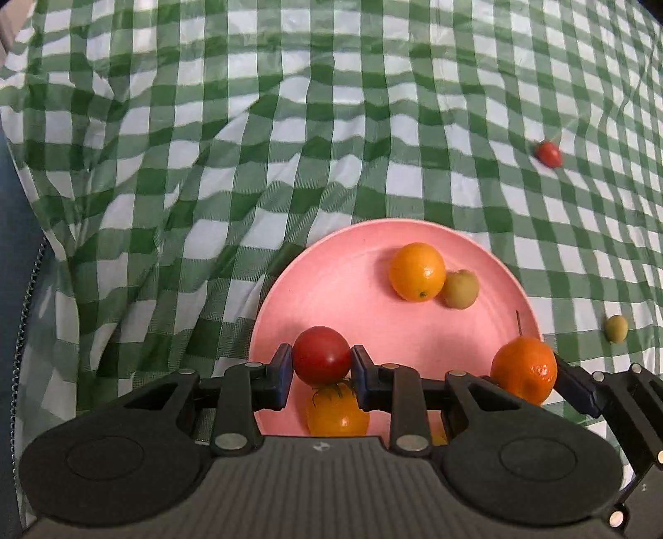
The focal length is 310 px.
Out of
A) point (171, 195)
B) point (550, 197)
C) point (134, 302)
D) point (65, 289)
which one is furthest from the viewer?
point (550, 197)

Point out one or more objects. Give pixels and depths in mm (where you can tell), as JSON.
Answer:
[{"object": "small orange fruit", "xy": [337, 411], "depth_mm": 150}, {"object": "smooth orange fruit", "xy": [417, 272], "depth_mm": 188}, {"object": "green checked cloth", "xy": [290, 125], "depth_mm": 270}, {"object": "pink plate", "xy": [344, 265], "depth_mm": 207}, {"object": "little red tomato", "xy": [548, 154], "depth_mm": 264}, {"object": "little green fruit", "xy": [615, 328]}]

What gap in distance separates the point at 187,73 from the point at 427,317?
0.343 m

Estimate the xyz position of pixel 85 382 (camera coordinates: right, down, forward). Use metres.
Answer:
(-0.163, 0.073, 0.154)

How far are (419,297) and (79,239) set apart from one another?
0.872ft

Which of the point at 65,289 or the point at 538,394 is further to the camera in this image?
the point at 65,289

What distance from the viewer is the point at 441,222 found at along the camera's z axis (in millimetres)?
241

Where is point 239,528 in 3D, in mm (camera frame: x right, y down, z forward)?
(-13, 40, 35)

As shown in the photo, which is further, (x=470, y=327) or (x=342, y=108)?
(x=342, y=108)

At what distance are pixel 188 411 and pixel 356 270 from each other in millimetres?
153

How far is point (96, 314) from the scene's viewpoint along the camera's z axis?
0.589ft

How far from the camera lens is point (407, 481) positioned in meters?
0.047

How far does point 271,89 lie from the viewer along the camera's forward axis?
0.901 ft

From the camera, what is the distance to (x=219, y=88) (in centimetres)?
27.7

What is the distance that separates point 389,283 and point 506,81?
1.059ft

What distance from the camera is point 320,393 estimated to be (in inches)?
6.16

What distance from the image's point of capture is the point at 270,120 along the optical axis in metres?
0.266

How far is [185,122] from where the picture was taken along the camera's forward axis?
0.864 ft
